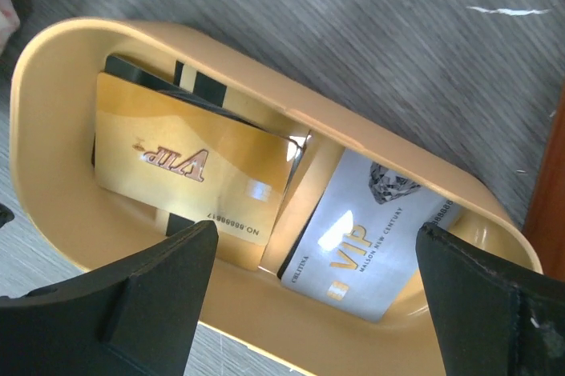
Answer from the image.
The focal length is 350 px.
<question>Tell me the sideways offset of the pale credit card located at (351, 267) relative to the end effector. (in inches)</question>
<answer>Right 0.7 inches.</answer>
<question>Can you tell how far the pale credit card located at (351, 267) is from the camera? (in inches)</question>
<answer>6.4 inches.</answer>
